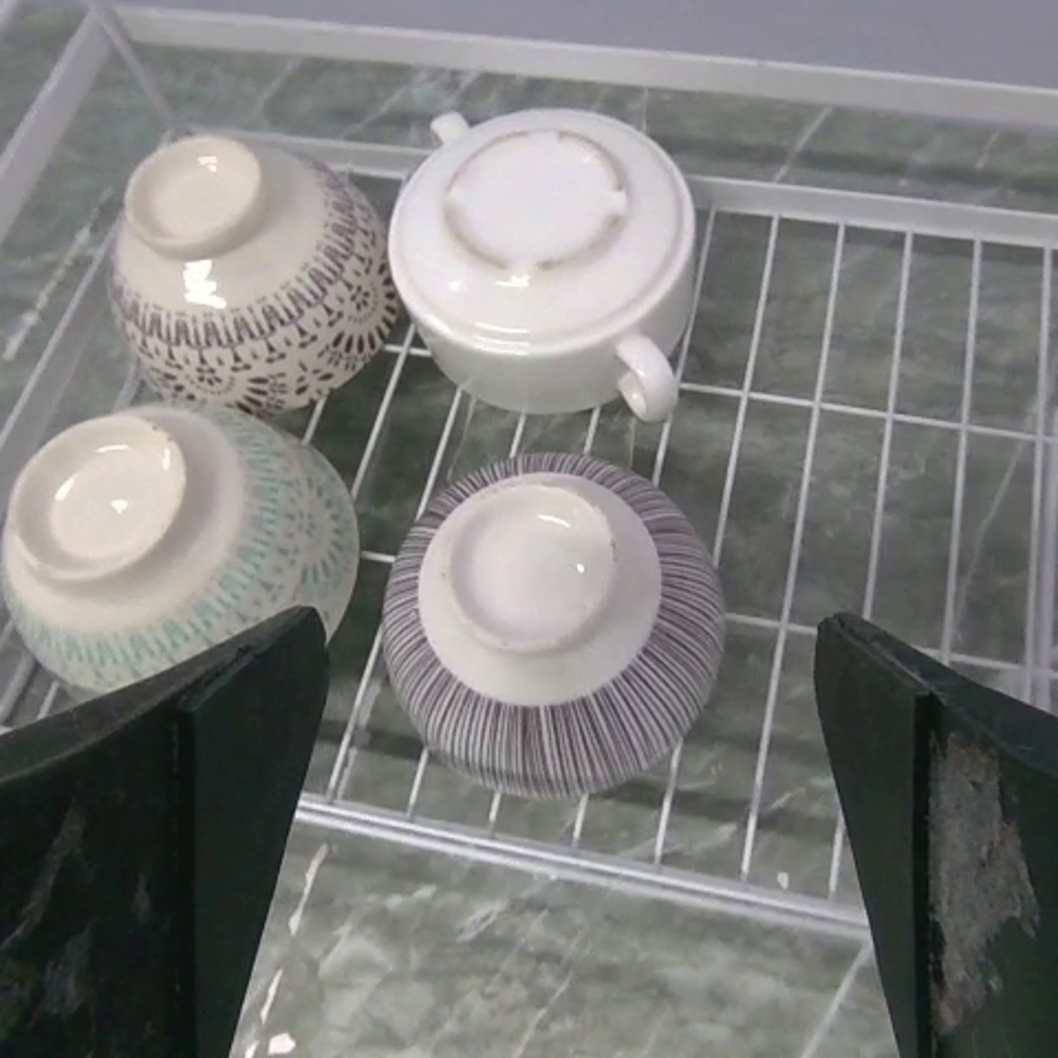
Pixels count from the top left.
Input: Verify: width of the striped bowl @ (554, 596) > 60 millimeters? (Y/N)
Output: Y.
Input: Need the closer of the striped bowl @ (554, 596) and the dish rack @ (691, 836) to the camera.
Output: The striped bowl.
